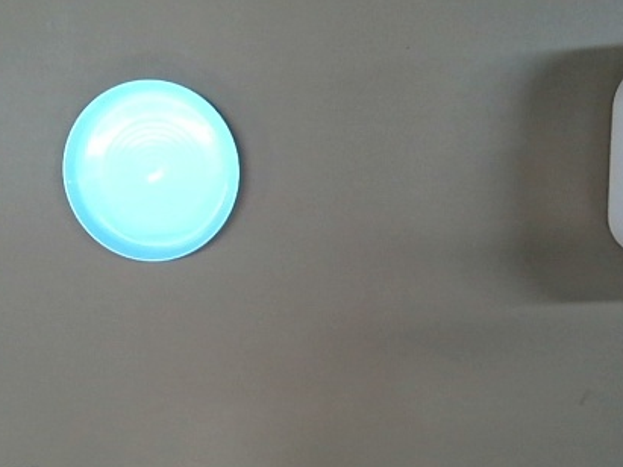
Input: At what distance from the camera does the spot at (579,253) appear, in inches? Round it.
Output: Approximately 25 in
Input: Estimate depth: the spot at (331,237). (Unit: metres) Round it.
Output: Approximately 0.63 m
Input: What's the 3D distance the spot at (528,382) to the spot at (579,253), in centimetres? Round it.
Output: Approximately 15 cm
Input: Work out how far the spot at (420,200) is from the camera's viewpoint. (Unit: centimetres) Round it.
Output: Approximately 63 cm
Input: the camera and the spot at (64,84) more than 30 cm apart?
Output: Yep
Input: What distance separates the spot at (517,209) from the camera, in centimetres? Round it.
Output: Approximately 64 cm
